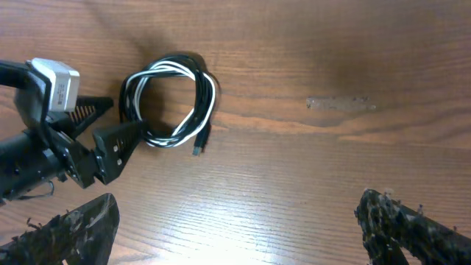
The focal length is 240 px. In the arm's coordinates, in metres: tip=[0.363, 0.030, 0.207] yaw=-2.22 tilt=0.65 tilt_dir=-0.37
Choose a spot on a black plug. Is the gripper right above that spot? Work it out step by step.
Black plug: pixel (203, 135)
Going straight down, the gripper lands at: (269, 191)
Gap right in the picture ≈ -0.086 m
Gap up in the picture ≈ 0.074 m
Picture right, in the arm's axes = (cos(yaw), sin(yaw)) = (cos(-2.22), sin(-2.22)) = (-0.605, -0.797)
Picture up, in the arm's axes = (-sin(yaw), cos(yaw)) = (0.797, -0.605)
Move = gap right × picture right + gap up × picture up = -0.086 × (-0.605, -0.797) + 0.074 × (0.797, -0.605) = (0.111, 0.024) m
Target = tip + move = (0.363, 0.030) + (0.111, 0.024) = (0.474, 0.054) m
Length of the move = √(0.111² + 0.024²) = 0.114 m
Lined up (within 0.02 m)? 0.114 ≥ 0.02, so no
